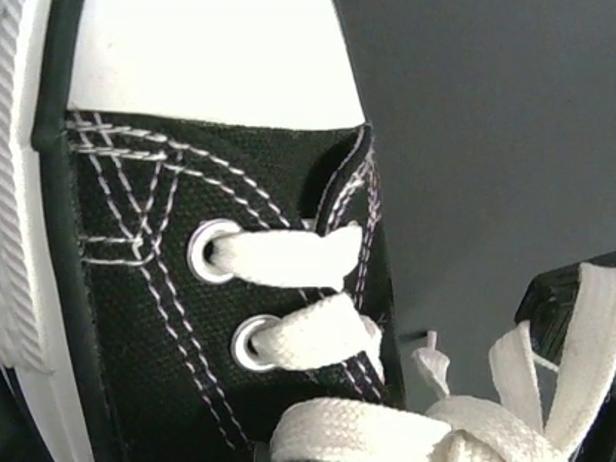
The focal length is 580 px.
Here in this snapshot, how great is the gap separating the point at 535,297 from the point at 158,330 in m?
0.094

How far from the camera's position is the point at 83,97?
74 mm

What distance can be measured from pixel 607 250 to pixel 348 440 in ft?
1.181

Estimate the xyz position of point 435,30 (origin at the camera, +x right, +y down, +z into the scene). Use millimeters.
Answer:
(47, -74, 226)

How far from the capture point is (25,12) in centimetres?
7.2

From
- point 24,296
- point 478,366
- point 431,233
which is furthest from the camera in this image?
point 478,366

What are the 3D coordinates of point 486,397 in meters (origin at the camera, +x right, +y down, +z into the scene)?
(0.072, 0.067, 0.236)

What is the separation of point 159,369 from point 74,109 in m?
0.036

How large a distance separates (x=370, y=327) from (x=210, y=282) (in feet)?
0.116

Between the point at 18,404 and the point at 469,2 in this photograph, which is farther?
the point at 469,2

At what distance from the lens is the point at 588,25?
393 mm

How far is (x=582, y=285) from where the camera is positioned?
119mm

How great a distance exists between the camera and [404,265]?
0.196 metres

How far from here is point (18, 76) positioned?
0.072 m

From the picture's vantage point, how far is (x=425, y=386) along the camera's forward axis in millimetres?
198

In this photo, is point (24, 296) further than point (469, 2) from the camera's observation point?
No

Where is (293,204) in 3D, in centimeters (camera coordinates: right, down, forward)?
(-0.3, -0.4, 9.8)

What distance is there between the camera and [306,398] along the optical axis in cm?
9.0

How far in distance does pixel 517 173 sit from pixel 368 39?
0.401 ft

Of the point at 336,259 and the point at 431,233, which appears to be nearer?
the point at 336,259

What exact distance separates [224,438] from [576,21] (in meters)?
0.371

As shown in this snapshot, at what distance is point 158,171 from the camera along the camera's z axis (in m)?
0.076

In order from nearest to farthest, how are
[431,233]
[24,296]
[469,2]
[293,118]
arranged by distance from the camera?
[24,296] → [293,118] → [431,233] → [469,2]
